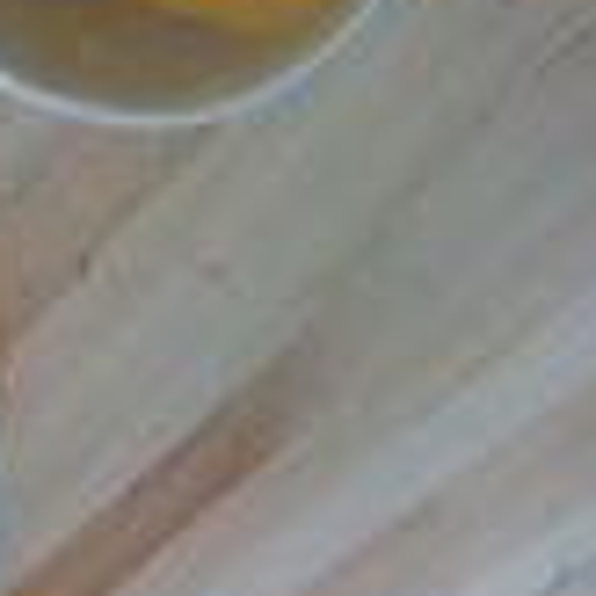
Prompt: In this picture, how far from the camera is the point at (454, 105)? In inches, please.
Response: 9.6

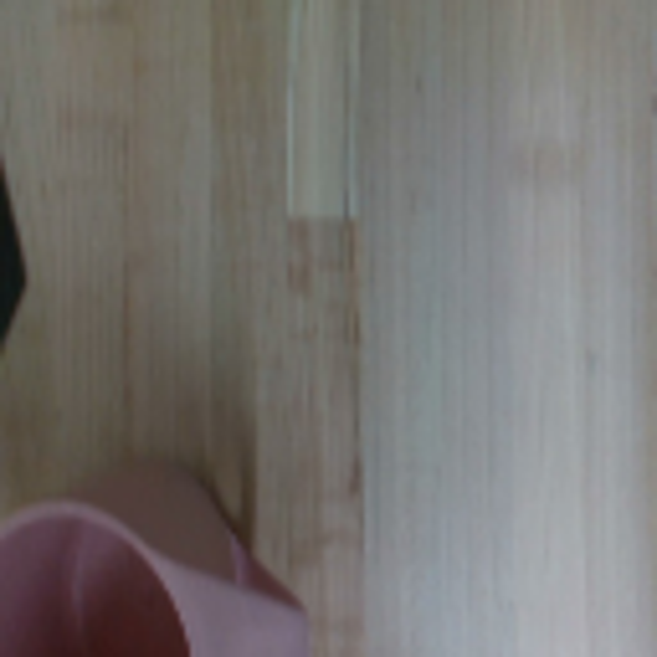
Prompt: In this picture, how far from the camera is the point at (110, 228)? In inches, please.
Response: 11.2

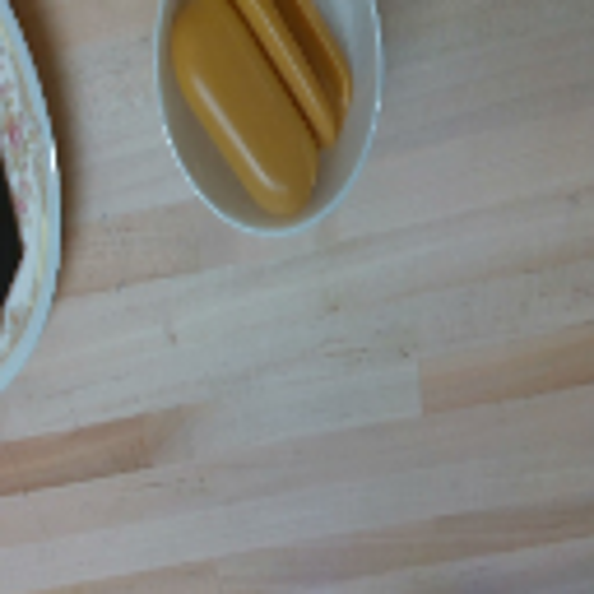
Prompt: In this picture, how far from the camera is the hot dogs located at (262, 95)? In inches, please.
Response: 11.2

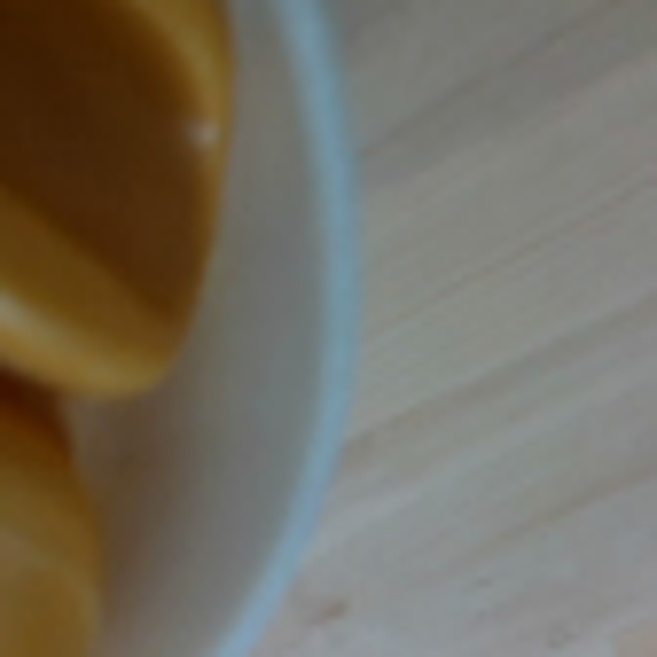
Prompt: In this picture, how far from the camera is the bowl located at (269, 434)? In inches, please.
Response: 4.2

